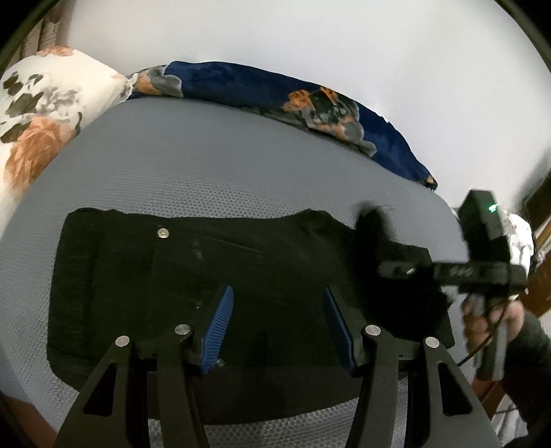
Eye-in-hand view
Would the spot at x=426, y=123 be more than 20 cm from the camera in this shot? Yes.
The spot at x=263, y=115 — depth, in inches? About 18.4 in.
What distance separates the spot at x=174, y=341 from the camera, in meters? About 0.064 m.
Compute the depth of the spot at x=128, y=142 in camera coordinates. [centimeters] About 26.5 cm.
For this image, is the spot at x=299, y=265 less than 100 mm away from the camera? No.
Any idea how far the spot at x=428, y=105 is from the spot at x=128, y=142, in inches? About 32.4 in.
